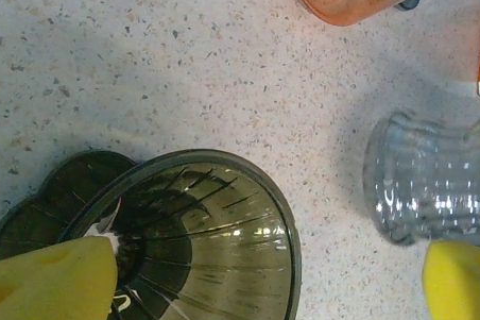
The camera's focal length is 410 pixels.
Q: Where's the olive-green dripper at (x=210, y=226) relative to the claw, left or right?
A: left
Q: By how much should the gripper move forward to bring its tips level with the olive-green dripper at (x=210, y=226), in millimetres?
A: ~72 mm
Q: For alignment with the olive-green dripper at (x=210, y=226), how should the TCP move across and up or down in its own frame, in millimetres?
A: 25 mm left; 58 mm down
